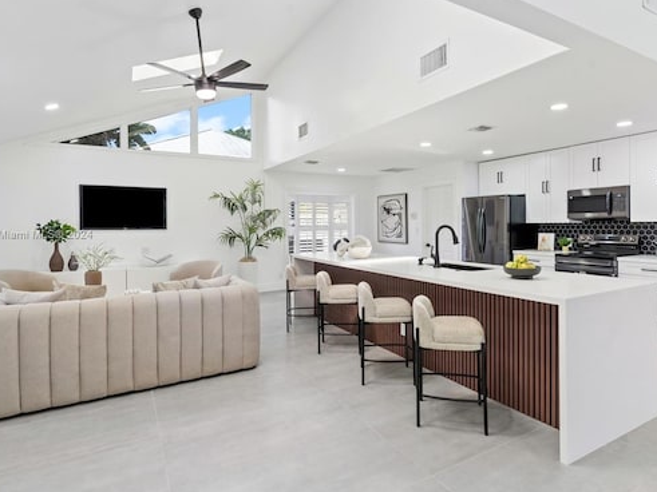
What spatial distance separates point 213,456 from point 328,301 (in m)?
1.92

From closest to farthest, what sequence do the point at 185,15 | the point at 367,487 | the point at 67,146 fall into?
the point at 367,487, the point at 185,15, the point at 67,146

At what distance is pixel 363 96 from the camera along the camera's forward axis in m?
4.61

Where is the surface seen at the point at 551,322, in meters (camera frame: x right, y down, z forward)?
(1.38, 0.47, 2.47)

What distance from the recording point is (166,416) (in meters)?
2.91

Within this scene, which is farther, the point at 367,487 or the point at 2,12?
the point at 2,12

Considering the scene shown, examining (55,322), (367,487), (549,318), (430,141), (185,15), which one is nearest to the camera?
(367,487)

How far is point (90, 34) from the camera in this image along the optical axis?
10.6 feet

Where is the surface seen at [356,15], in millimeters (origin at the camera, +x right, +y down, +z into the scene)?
(334, -2692, 4708)

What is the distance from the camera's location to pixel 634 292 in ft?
8.08

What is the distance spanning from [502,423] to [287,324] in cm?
306

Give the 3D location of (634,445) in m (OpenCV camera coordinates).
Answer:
(1.77, 1.15, 2.32)

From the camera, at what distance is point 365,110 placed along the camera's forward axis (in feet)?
14.9

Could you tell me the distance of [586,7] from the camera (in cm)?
212

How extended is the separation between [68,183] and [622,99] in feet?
23.9

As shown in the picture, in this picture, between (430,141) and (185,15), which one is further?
(430,141)

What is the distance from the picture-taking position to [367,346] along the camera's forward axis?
168 inches

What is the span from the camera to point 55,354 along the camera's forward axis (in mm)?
3040

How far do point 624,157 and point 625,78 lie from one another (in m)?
2.32

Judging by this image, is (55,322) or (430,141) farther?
(430,141)

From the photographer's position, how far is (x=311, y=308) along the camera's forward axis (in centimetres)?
543

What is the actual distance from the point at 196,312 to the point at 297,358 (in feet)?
3.64

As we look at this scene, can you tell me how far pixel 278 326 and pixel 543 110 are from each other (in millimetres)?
3811
